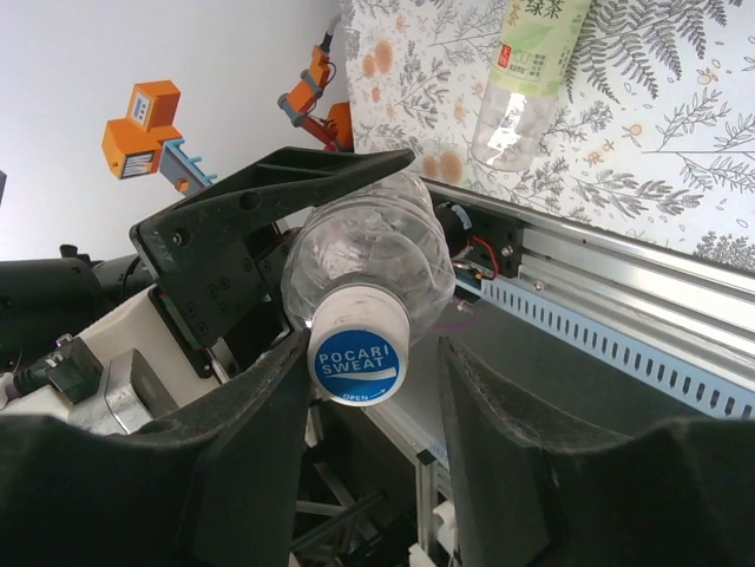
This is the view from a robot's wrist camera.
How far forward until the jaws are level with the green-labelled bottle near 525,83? 28.7cm
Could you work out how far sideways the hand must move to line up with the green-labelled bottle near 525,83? 12.0cm to the right
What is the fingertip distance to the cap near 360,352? 2.5cm
